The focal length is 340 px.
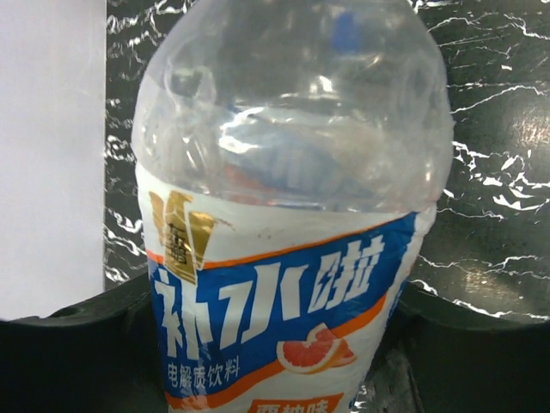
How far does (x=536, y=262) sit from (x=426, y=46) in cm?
22.2

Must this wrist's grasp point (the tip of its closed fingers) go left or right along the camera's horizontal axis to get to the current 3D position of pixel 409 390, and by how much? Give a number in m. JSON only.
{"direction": "right", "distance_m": 0.032}

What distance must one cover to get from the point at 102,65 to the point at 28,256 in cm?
35.5

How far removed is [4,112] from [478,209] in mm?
633

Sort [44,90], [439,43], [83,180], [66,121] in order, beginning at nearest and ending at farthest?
[439,43], [44,90], [66,121], [83,180]

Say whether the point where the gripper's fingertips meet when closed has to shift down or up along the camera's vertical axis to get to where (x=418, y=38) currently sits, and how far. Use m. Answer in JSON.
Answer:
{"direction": "up", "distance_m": 0.187}

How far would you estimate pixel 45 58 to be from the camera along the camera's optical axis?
52.7 centimetres

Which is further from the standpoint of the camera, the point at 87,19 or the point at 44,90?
the point at 87,19

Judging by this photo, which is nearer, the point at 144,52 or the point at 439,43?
the point at 439,43

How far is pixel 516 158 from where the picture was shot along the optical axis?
29.2 centimetres

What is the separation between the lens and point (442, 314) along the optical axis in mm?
76

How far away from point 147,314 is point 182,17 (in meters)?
0.520

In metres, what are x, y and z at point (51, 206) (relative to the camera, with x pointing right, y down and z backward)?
(-0.380, -0.006, -0.560)

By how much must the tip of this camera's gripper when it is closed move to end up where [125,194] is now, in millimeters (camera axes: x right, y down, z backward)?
(-269, -46, -449)

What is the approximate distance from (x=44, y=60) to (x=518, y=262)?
2.257 ft

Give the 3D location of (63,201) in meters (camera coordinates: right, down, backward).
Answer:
(-0.370, -0.014, -0.577)

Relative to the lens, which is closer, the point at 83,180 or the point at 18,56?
the point at 18,56

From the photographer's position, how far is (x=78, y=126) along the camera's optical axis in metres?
0.582

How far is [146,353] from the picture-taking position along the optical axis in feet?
0.279

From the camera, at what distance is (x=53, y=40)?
53.3 centimetres

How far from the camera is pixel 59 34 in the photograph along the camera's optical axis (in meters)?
0.539

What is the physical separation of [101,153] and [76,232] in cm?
15.2

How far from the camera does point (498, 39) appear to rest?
29.2 centimetres

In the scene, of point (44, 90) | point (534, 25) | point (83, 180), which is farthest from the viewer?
point (83, 180)

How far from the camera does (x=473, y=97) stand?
0.305 metres

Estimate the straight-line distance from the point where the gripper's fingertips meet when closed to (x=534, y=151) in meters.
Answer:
0.271

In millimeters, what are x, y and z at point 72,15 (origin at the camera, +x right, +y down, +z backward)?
(-339, -322, -551)
